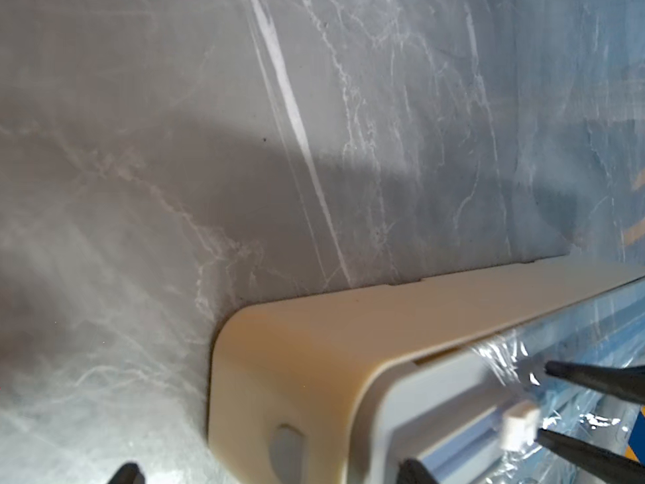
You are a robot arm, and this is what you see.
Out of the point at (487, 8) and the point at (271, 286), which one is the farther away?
point at (487, 8)
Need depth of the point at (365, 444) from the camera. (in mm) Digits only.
105
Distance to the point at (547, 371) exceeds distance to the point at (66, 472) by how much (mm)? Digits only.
63
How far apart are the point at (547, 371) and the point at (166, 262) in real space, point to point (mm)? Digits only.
141
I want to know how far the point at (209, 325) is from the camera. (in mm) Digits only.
138
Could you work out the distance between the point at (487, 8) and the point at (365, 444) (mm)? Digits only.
222
